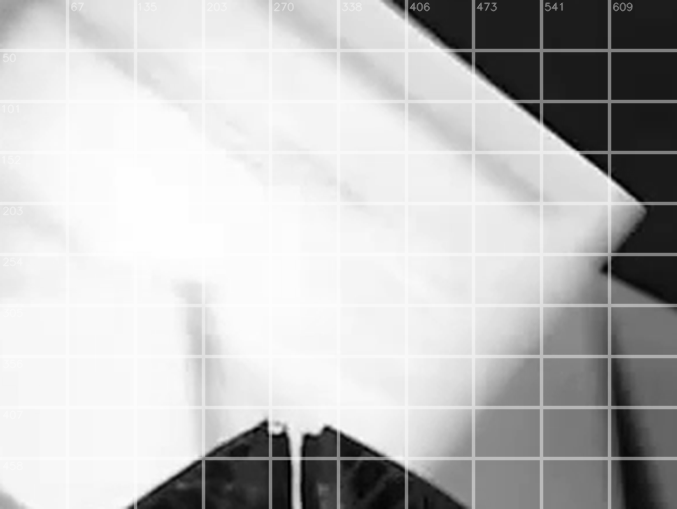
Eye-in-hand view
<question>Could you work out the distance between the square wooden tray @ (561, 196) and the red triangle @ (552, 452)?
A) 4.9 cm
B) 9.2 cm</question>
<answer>A</answer>
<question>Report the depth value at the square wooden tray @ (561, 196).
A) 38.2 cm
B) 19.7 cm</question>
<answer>B</answer>
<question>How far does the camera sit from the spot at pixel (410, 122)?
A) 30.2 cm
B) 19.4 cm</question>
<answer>B</answer>
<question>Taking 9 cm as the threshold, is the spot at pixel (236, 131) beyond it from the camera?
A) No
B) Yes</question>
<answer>B</answer>
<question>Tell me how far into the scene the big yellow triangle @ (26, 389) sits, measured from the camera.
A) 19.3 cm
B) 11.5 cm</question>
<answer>A</answer>
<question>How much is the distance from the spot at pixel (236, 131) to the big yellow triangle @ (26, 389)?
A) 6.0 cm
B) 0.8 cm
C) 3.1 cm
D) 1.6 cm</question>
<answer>A</answer>
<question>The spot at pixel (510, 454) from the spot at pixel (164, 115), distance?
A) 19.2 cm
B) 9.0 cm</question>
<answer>B</answer>
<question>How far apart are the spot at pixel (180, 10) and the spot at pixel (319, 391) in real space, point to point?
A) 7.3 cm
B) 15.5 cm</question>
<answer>A</answer>
